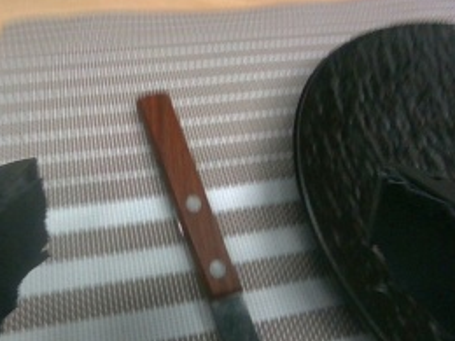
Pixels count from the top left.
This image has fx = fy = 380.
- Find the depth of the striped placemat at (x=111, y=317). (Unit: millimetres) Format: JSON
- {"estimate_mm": 135}
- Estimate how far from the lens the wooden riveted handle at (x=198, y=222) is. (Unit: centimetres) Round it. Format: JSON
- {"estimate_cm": 15}
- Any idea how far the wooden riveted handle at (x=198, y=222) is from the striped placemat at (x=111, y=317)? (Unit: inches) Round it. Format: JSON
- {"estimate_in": 2}
